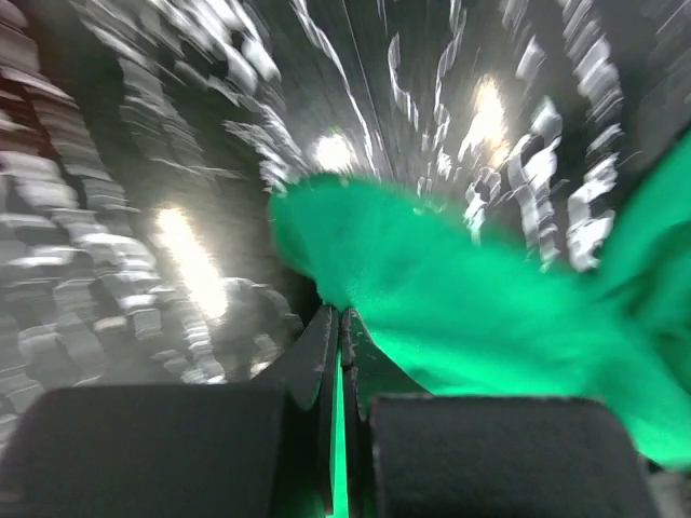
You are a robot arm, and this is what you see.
From the camera's point of view, is the dark green t-shirt located at (x=465, y=292) more than 20 cm away? Yes or no?
=> Yes
Can you tell me which is farther away, point (x=583, y=274) or point (x=582, y=25)?
=> Point (x=583, y=274) is deeper.
What's the camera depth reading for point (x=361, y=393)? Measure in centimeters.
=> I'd estimate 7.5 cm.
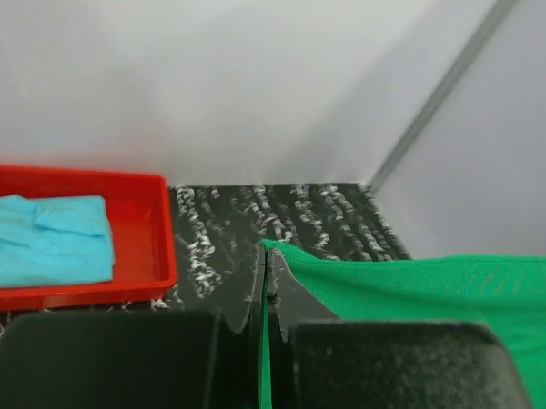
From the camera's point of view, is the red tray located at (x=151, y=244) more than 180 cm away? Yes or no?
=> No
Can you tell me which is farther away, point (x=420, y=180) or point (x=177, y=59)?
=> Point (x=420, y=180) is deeper.
What's the camera depth reading for point (x=244, y=10)? Measure in centimeters.
=> I'd estimate 63.7 cm.
